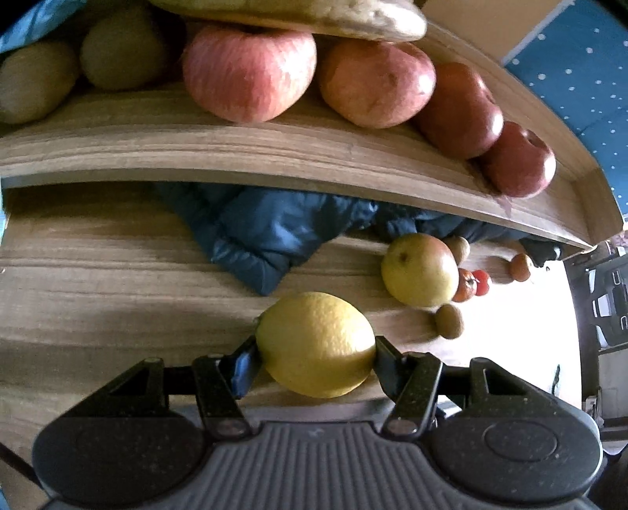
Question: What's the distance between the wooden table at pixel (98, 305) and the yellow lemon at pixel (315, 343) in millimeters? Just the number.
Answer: 137

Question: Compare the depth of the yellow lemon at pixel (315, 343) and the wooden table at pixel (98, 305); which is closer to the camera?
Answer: yellow lemon

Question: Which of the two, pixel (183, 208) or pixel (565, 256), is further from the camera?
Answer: pixel (565, 256)

